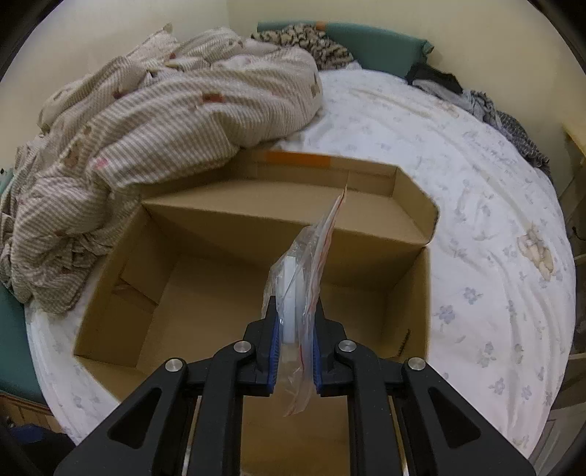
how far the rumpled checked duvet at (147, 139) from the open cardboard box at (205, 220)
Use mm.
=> 124 millimeters.
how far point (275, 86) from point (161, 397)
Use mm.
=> 427 millimeters.
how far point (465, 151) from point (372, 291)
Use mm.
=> 442 millimeters.
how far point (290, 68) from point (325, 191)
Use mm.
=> 285 millimeters.
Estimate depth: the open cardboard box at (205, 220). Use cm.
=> 20.0 centimeters.
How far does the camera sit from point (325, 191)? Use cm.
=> 29.2 centimeters.
